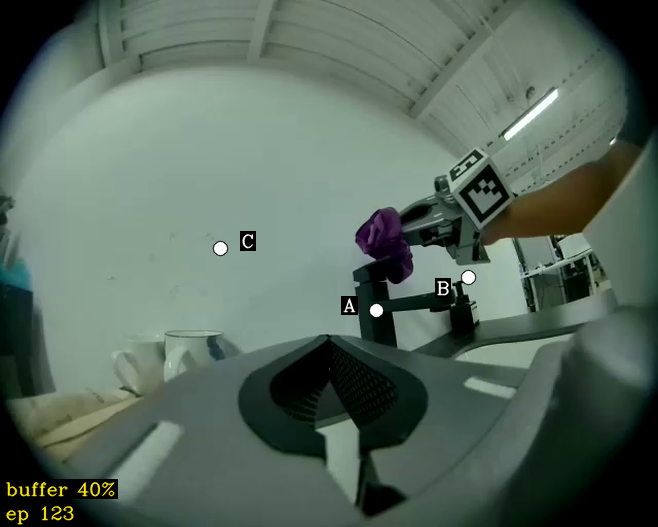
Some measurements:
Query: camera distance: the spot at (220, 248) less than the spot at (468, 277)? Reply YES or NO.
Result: YES
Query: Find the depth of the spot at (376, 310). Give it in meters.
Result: 0.215
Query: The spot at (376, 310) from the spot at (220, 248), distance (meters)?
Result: 0.274
